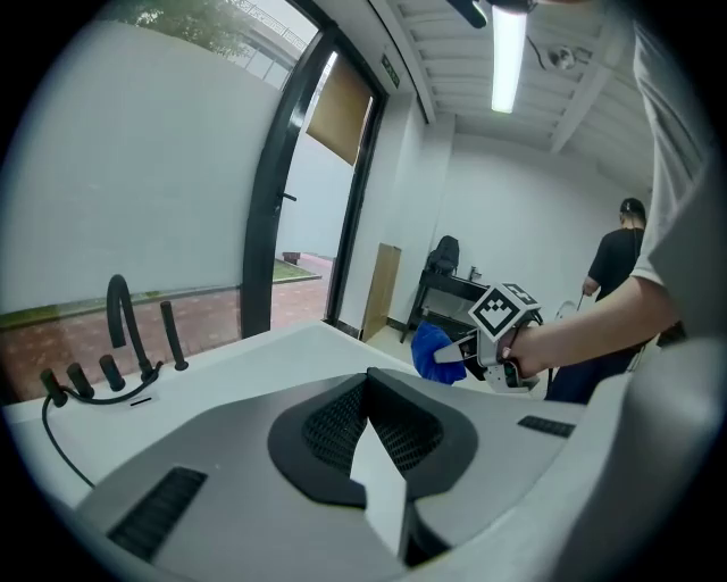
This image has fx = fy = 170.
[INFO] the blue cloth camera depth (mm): 306
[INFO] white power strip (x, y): can't see any white power strip
